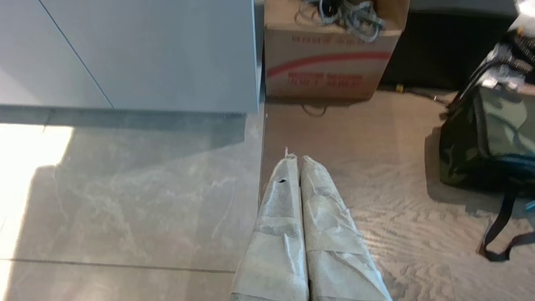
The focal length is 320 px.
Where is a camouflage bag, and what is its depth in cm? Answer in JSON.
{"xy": [513, 133], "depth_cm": 66.1}
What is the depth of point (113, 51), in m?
0.61
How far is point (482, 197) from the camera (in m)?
0.79
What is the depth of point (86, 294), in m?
0.69
